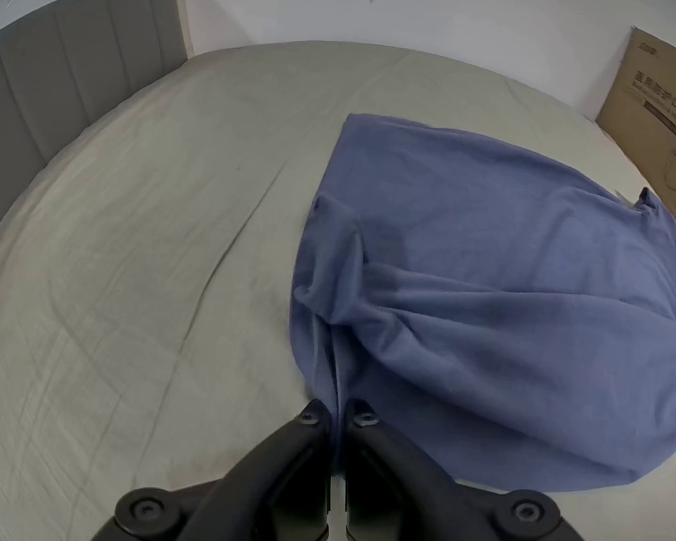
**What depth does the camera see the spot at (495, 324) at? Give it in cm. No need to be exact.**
13

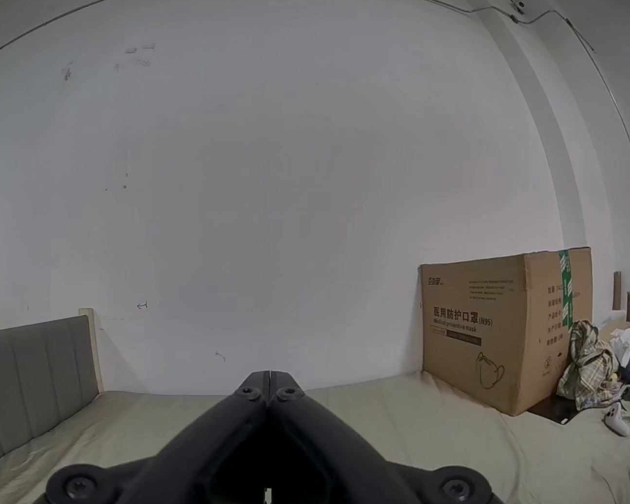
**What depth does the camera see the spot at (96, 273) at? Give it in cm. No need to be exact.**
97

